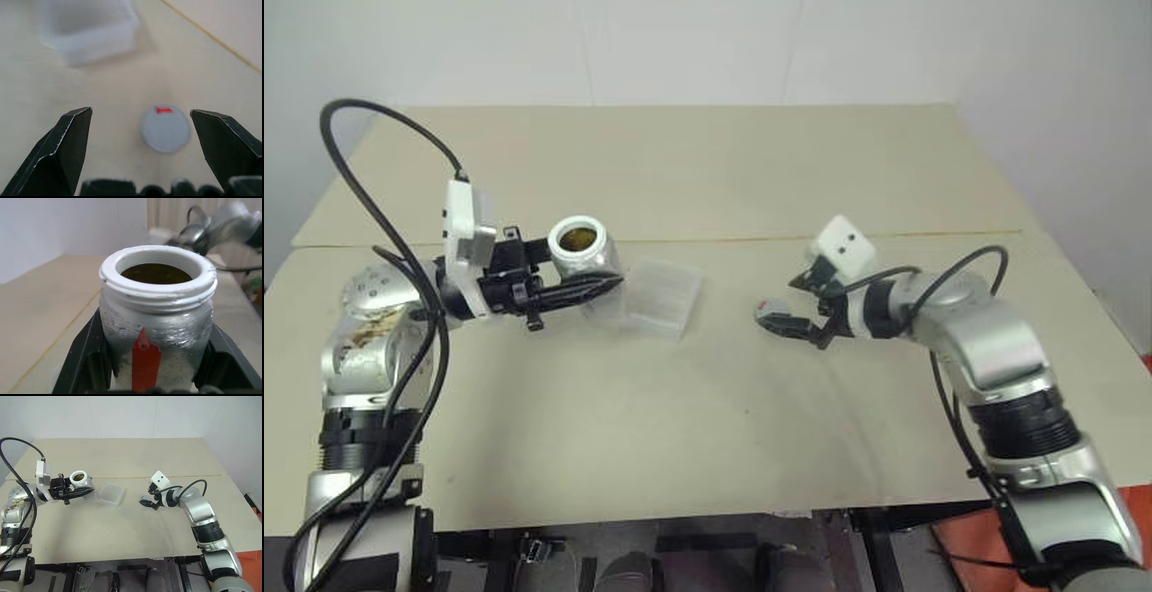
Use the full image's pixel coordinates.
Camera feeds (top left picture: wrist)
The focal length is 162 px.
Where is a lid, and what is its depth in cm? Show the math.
Location: (165, 128)
Edge pixels: (166, 104), (166, 153)
Apparent size = 153 - 104 = 49 px
Actual size ≈ 5.1 cm
Distance = focal length × actual size / apparent size = 162 × 5.1 / 49 = 16.9 cm
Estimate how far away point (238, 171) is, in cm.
6.4
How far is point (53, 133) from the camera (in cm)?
6.5
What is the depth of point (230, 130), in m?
0.07
